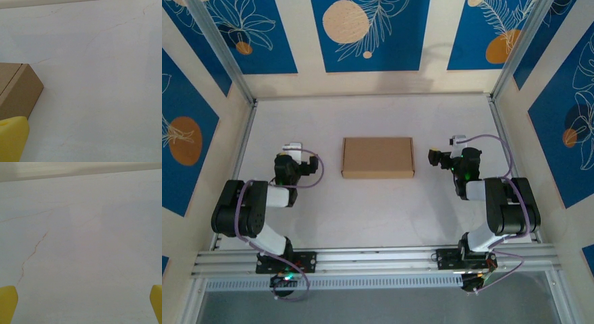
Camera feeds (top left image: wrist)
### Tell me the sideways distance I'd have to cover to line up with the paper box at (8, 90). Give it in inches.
4.1 in left or so.

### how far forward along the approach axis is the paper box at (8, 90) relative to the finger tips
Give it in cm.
Roughly 6.7 cm.

